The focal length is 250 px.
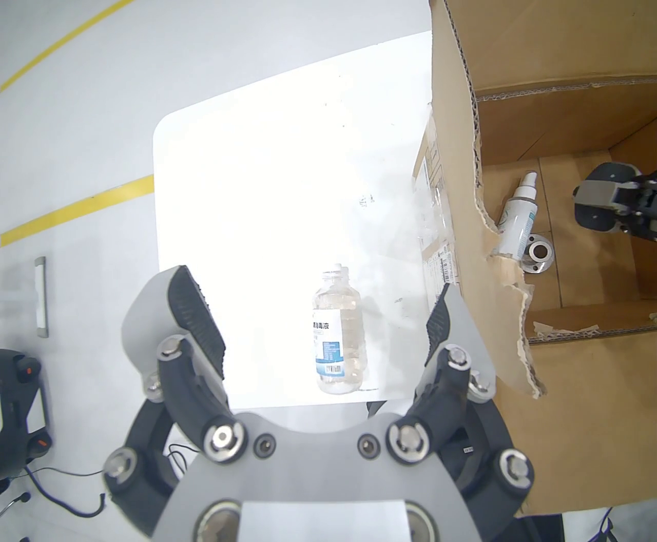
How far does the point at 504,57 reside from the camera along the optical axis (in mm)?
195

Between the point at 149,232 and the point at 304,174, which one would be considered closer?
the point at 304,174

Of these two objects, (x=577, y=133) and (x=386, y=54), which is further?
(x=386, y=54)

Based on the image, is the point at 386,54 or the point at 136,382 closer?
the point at 386,54

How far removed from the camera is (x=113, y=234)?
1.275 meters

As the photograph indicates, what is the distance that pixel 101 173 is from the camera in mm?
1337

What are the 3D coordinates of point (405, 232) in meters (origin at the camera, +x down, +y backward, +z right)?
(-0.066, -0.384, 0.134)

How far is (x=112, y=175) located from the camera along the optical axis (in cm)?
132.1

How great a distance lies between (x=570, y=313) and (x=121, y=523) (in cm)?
206.2

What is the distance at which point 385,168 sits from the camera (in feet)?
1.299

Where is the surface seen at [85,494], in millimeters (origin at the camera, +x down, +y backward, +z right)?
(1221, -1178, -1304)

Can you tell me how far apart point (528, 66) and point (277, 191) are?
0.355 meters

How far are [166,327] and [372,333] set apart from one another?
340 mm

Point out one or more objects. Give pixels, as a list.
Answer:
- clear bottle (339,339)

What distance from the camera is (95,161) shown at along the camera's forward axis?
135.6 centimetres

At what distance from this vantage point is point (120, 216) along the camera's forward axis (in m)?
1.280

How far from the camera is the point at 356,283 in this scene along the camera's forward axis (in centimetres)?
39.6

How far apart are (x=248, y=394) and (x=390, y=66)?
61.9cm
